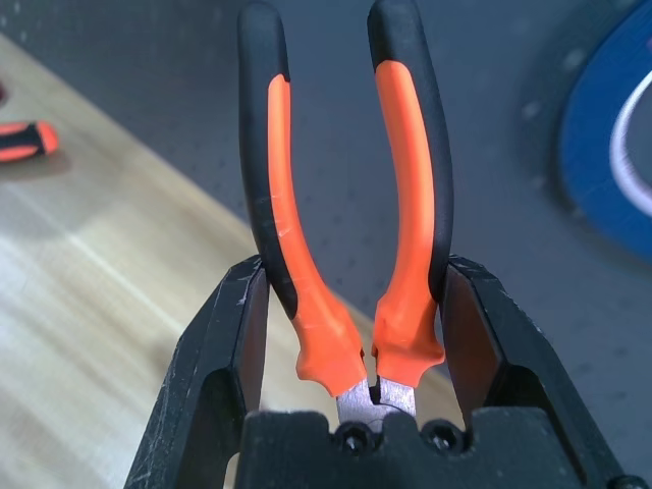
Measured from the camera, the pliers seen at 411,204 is 0.10 m away.
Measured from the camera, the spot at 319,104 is 0.22 m away.
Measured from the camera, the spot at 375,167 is 0.22 m away.
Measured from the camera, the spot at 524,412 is 0.06 m away.
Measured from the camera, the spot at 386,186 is 0.23 m away.
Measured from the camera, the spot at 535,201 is 0.19 m away.
